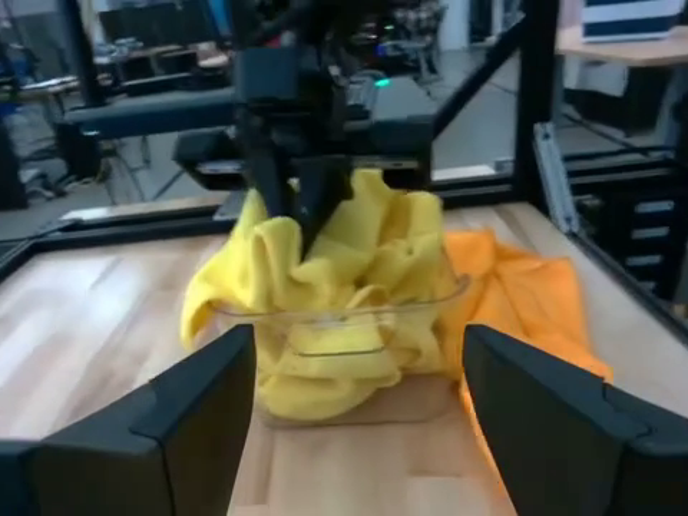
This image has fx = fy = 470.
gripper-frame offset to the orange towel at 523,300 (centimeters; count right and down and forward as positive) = 17, 12, 28
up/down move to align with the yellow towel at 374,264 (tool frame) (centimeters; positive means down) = 6
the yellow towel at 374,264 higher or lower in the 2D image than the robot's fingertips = higher
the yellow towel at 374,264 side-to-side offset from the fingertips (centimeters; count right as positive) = 3
